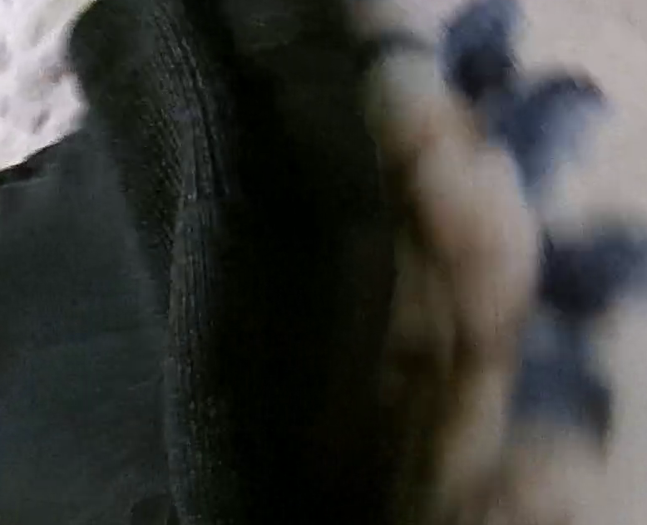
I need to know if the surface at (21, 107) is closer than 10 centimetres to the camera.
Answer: nope
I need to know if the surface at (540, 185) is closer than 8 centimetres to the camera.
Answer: nope
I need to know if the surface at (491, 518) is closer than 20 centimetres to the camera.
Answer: yep
